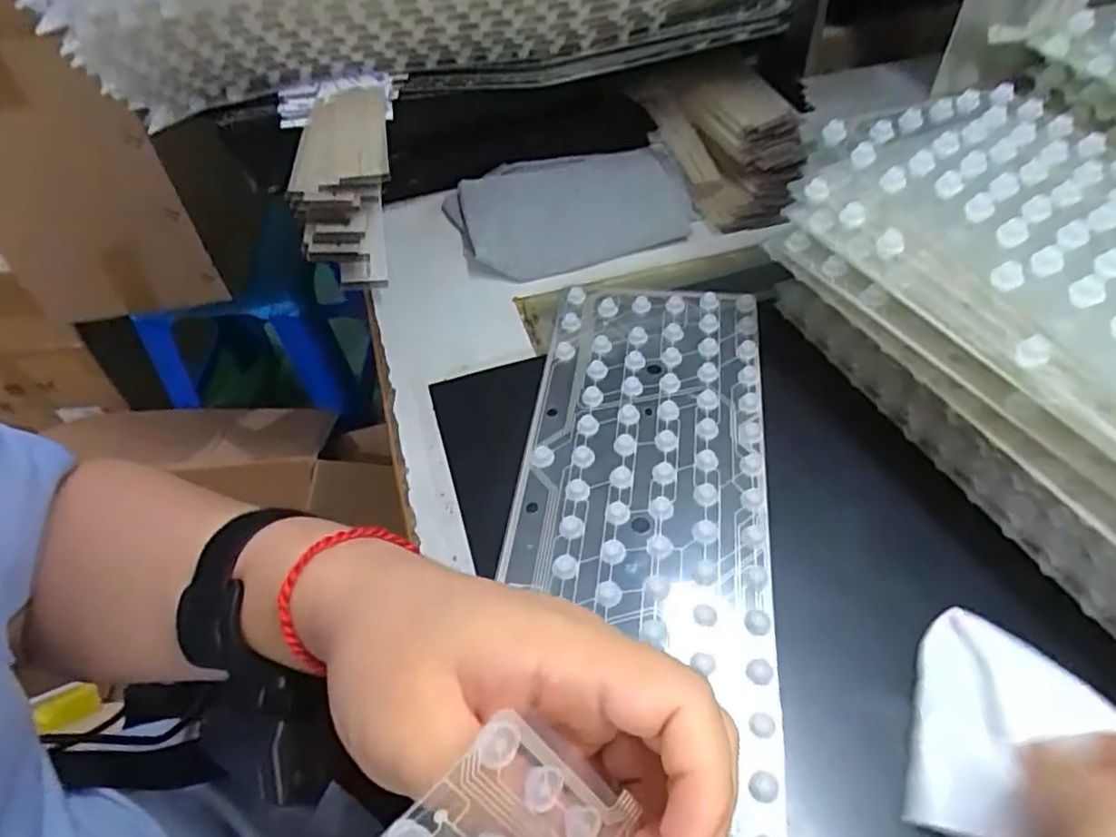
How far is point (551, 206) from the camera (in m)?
0.431
